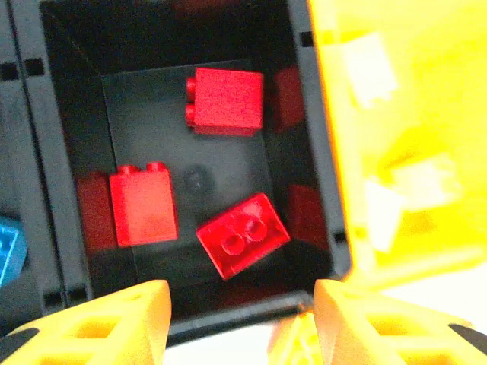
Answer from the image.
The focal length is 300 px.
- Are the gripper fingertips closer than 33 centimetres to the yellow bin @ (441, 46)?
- yes
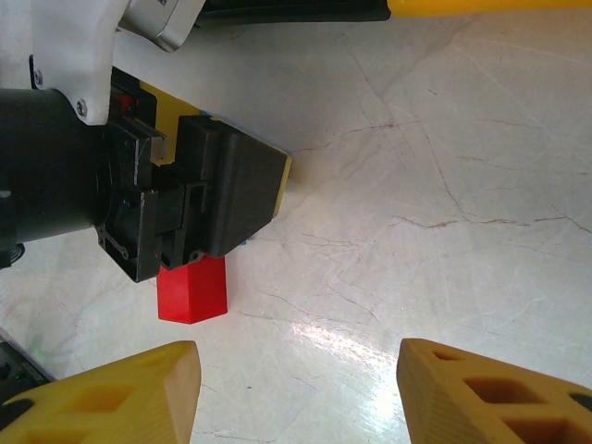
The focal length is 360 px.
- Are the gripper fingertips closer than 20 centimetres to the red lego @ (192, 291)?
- yes
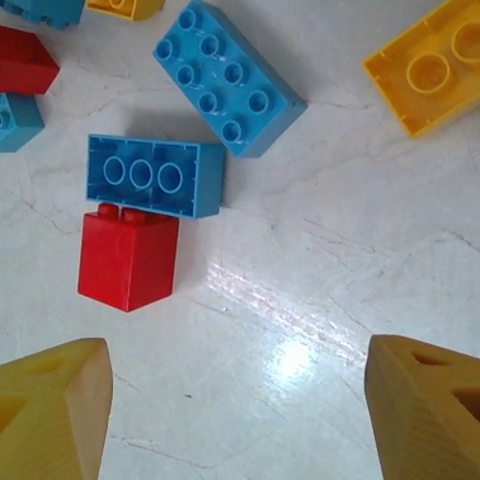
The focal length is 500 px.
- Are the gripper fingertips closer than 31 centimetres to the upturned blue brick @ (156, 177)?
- yes
